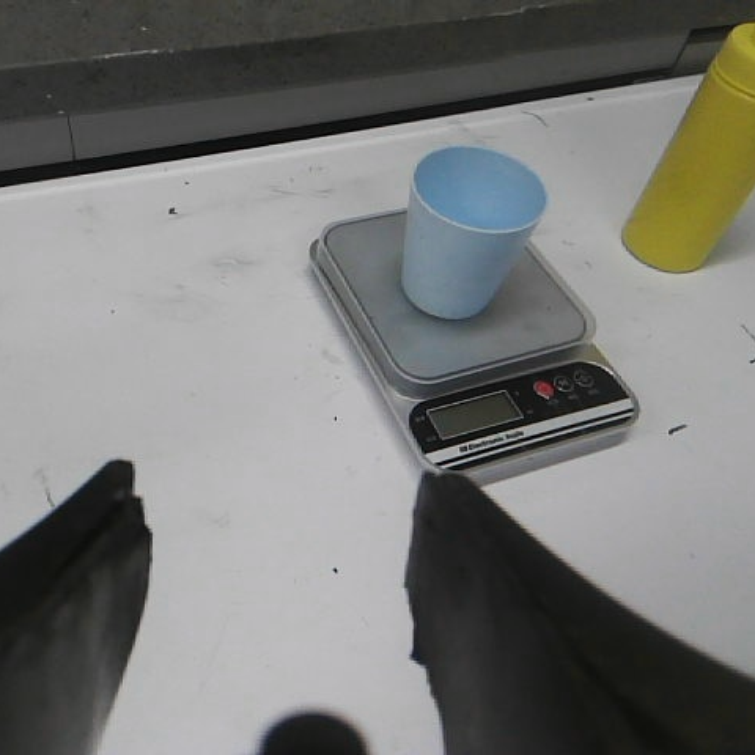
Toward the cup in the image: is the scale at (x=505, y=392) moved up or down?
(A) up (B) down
A
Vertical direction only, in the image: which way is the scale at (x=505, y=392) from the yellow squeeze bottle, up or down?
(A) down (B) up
A
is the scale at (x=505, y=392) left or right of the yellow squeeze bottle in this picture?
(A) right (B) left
B
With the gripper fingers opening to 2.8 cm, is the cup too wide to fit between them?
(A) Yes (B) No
A
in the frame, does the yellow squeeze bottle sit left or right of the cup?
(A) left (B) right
B
